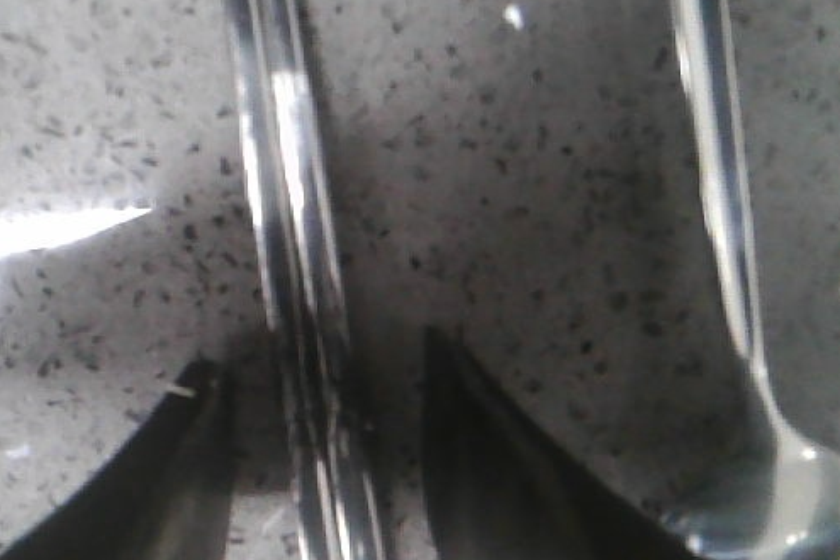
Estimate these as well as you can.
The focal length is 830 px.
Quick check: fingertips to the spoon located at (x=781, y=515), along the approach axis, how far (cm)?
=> Around 0.5 centimetres.
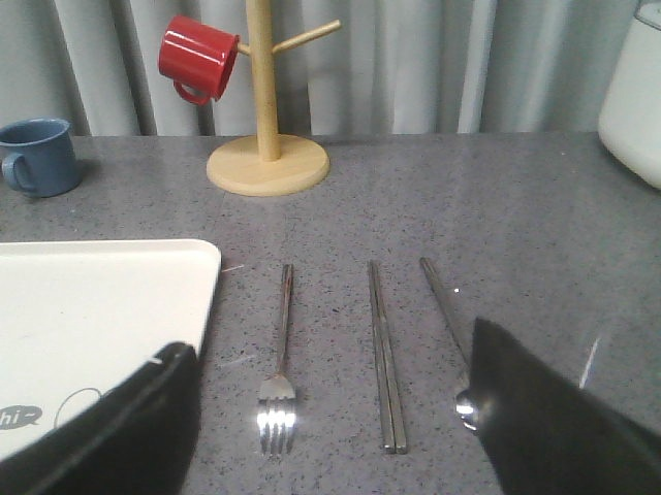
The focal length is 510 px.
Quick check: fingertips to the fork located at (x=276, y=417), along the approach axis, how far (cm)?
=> Around 17.0 centimetres.
